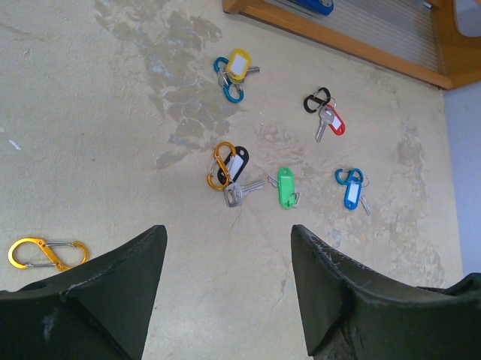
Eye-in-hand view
If someone denied that the lone orange clip @ x=45, y=254 is nearer the camera than the black clip @ x=318, y=100, would they be right or wrong?
Answer: wrong
Sideways bump of the green tag @ x=285, y=188 with the gripper: trailing edge is right or left, camera view?
Answer: left
Turning the picture a quarter turn clockwise, is the lone orange clip @ x=45, y=254 then above or below the black clip @ x=318, y=100?
Answer: above
If my eyes are on the blue clip @ x=351, y=191 and I'm where the camera is, should I glance right or left to spot the lone orange clip @ x=45, y=254?
Answer: left
Nudging the green tag @ x=285, y=188 sideways with fingers on its left side in the camera's view: toward the gripper or away from the gripper?
Answer: away from the gripper
Would the blue clip @ x=351, y=191 mostly fit inside a crop of the image's right half?
Answer: yes
